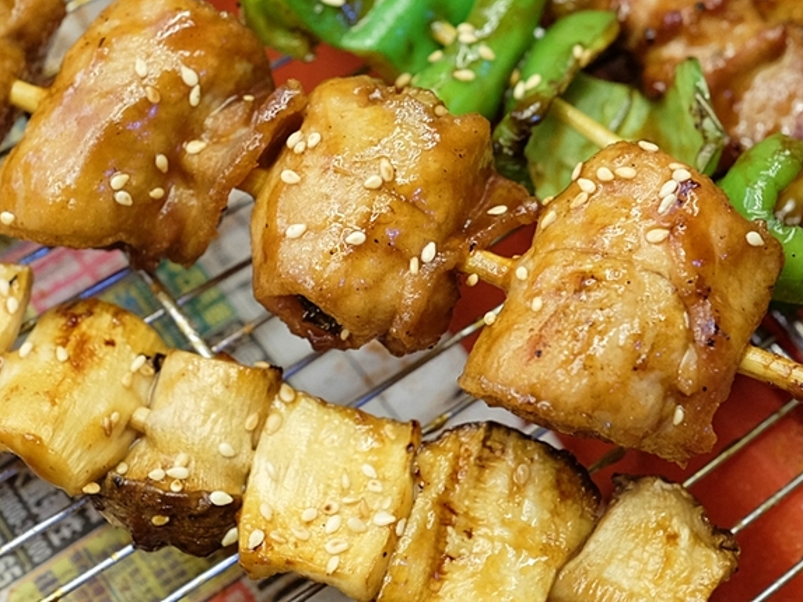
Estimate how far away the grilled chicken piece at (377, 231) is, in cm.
20.7
